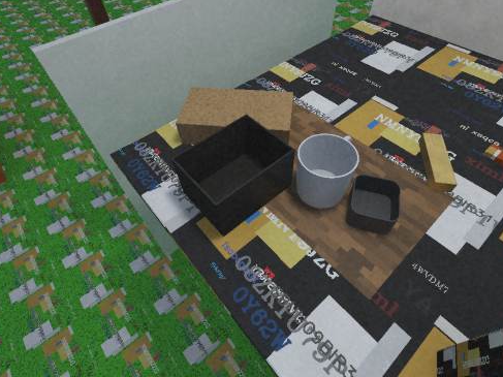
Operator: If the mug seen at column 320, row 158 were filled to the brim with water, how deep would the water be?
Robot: 8.4 centimetres
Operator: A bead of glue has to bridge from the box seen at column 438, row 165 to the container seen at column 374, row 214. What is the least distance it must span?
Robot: 7.6 centimetres
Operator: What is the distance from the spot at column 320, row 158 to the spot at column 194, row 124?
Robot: 24.9 centimetres
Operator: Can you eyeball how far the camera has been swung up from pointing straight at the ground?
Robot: 36°
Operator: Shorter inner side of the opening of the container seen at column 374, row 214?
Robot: 6.9 centimetres
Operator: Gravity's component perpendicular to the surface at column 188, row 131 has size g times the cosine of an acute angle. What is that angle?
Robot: 90°
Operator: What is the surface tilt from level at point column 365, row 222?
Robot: 90°
